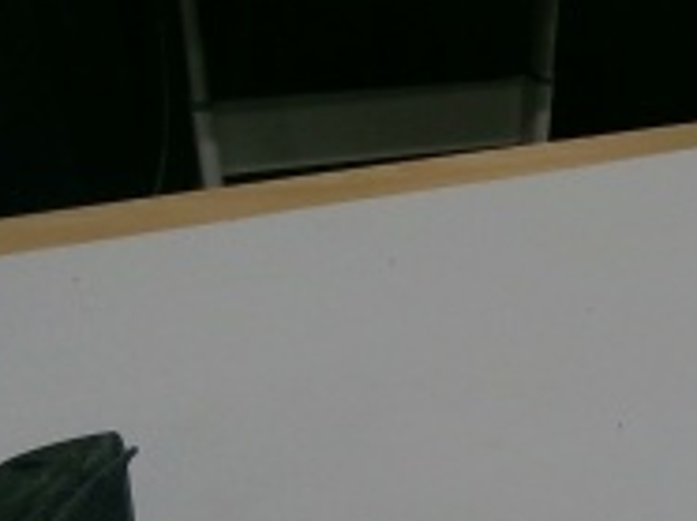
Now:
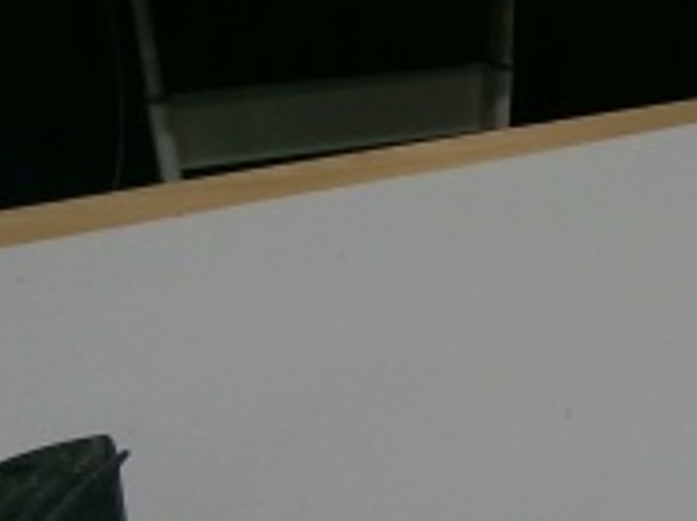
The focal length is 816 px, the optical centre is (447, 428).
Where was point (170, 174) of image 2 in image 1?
[211, 180]
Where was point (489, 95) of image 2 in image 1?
[529, 108]
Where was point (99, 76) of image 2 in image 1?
[146, 83]
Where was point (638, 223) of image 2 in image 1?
[688, 237]
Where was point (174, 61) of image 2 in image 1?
[219, 69]
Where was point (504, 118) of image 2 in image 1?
[543, 131]
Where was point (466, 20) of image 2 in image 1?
[509, 33]
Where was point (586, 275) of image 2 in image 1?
[636, 288]
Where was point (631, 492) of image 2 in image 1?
[683, 509]
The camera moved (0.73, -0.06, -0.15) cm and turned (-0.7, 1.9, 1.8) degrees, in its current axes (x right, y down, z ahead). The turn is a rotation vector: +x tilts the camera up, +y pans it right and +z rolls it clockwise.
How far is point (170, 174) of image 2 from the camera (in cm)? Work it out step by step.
Same point in image 1: (211, 180)
Lens distortion: small
Corrected for the turn = (211, 180) rotated by (0.7, -1.9, -1.8) degrees = (172, 175)
Parallax in x = 172 - 170 = 2 px, too small to triangulate
Depth by eye: about 159.4 cm
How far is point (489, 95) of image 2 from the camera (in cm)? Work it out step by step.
Same point in image 1: (529, 108)
Lens distortion: small
Corrected for the turn = (529, 108) rotated by (0.7, -1.9, -1.8) degrees = (492, 95)
Parallax in x = 492 - 489 = 3 px, too small to triangulate
Depth by eye: about 181.8 cm
